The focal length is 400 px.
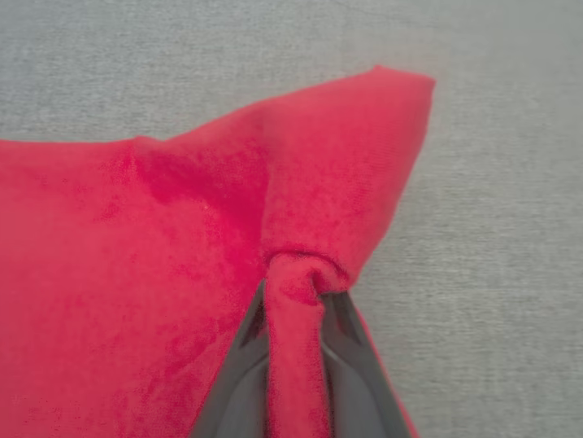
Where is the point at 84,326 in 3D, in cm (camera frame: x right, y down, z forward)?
(-6.9, 3.6, 13.4)

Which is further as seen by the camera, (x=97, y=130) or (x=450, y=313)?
(x=97, y=130)

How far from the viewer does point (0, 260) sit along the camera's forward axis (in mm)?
141

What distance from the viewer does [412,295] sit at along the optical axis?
14.5cm

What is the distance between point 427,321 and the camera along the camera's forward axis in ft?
0.465

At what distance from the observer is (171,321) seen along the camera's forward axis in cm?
13.4

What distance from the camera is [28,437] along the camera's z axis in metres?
0.112

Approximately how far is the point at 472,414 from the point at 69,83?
213 millimetres

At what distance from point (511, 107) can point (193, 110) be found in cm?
14.2

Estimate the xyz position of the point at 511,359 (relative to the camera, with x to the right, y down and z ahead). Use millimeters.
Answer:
(75, 48, 137)

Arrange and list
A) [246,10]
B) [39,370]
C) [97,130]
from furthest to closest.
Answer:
[246,10]
[97,130]
[39,370]

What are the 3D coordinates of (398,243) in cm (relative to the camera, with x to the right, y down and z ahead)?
(4.0, 0.9, 15.3)

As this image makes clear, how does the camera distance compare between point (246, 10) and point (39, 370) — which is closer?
point (39, 370)

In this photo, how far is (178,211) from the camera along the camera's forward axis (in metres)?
0.150

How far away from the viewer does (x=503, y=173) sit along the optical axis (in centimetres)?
16.4

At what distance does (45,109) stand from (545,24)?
247 millimetres

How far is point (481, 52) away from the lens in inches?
7.59

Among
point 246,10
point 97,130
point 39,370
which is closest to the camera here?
point 39,370

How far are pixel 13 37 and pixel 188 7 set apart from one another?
0.089m

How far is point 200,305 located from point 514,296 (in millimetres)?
112

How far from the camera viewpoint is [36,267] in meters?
0.141

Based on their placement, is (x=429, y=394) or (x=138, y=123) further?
(x=138, y=123)

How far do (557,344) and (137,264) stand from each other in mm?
150
